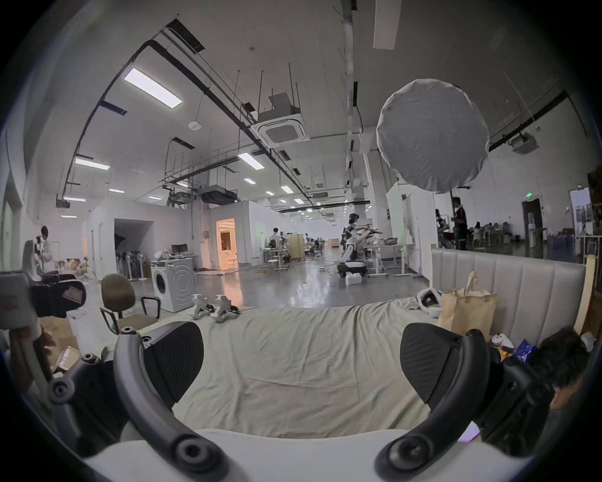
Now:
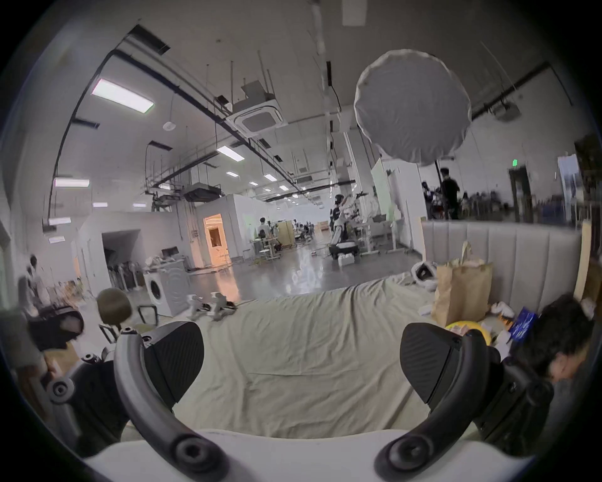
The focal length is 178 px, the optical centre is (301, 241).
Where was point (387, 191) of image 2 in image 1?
[400, 215]
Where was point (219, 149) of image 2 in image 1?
[240, 155]
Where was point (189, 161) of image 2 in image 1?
[209, 162]
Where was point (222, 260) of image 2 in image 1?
[229, 264]
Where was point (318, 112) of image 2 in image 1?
[340, 130]
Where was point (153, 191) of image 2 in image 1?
[171, 187]
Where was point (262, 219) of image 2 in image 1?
[275, 229]
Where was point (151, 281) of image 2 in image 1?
[158, 275]
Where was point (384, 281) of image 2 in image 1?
[389, 304]
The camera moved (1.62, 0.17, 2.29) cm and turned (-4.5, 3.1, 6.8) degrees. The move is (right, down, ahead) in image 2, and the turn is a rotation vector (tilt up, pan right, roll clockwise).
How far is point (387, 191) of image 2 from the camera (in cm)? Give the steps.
Match in image 1: (400, 215)
Lens distortion: too large to triangulate
Depth by eye: about 383.1 cm
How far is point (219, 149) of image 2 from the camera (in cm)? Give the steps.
Match in image 1: (240, 155)
Lens distortion: too large to triangulate
Depth by eye: about 392.6 cm
